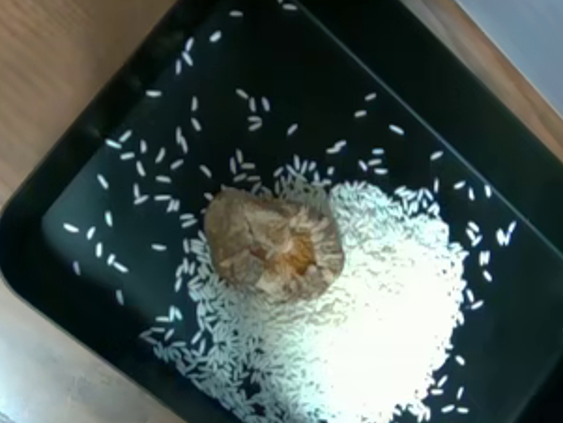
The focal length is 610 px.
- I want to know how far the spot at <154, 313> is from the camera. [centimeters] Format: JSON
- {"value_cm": 26.3}
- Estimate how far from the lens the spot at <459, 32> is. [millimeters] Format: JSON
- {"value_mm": 318}
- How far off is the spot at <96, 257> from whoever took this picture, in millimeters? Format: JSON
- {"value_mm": 256}
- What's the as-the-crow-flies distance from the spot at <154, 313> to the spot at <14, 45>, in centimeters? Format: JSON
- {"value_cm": 12.9}
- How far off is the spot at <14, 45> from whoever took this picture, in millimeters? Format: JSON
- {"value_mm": 252}
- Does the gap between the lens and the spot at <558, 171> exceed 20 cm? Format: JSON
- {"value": true}
